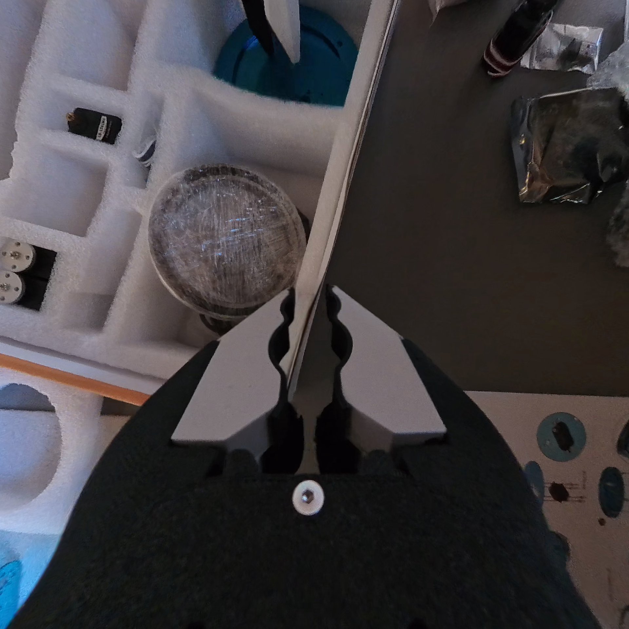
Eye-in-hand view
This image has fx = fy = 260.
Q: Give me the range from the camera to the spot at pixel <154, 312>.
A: 177 mm
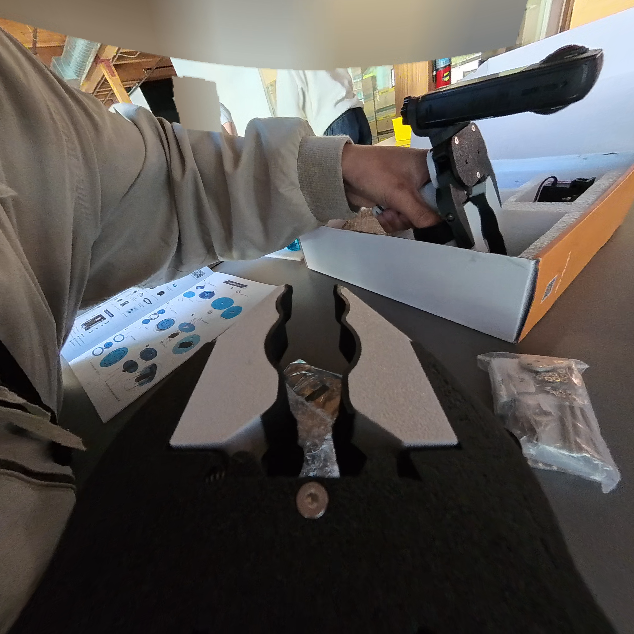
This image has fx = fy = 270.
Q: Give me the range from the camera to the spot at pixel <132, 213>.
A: 297 mm
